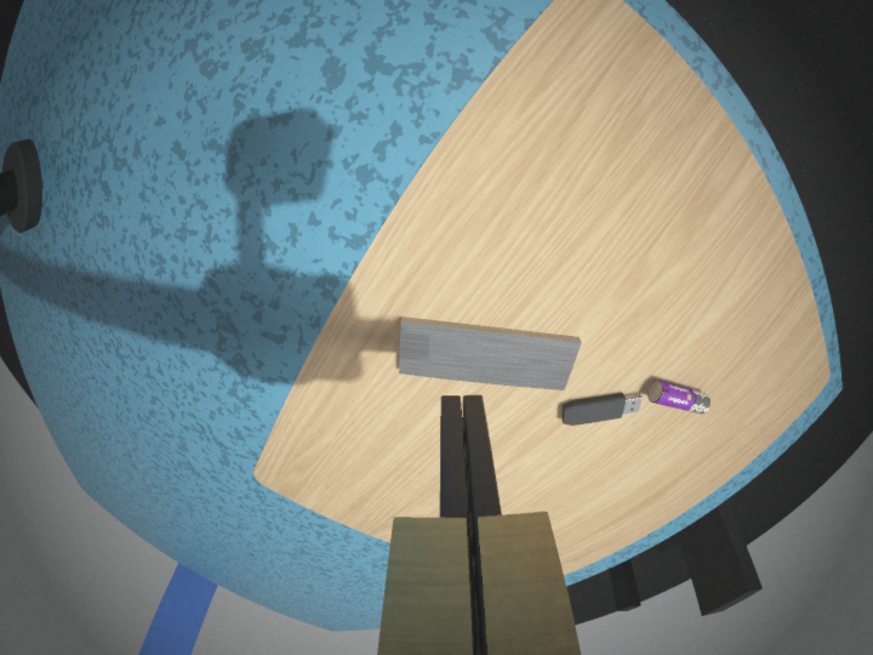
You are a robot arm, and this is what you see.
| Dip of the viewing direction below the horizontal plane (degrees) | 60 |
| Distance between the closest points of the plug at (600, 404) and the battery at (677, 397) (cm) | 0.4 |
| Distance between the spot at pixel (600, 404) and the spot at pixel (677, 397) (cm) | 5.0 |
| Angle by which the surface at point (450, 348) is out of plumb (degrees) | 90 |
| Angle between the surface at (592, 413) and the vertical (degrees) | 90 |
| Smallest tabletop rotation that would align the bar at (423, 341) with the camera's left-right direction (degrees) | 5 |
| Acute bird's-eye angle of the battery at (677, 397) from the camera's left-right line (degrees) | 15 |
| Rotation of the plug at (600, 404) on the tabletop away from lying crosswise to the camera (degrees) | 10 |
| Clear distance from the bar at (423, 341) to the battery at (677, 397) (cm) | 5.8 |
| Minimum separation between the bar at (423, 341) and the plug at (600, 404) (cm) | 1.3 |
